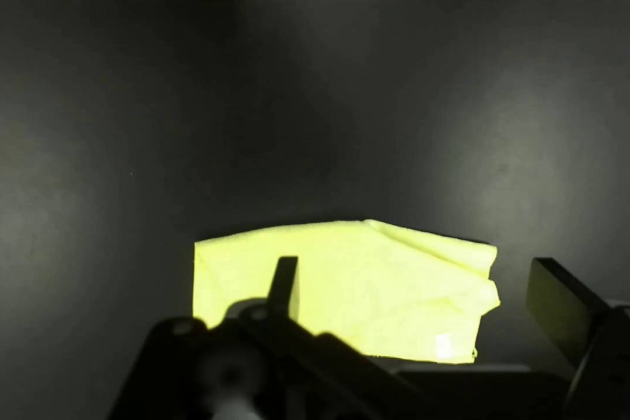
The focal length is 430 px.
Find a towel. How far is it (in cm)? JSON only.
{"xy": [398, 292], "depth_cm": 53.9}
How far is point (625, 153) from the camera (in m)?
0.523
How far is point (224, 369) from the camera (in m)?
0.112
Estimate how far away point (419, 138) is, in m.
0.497
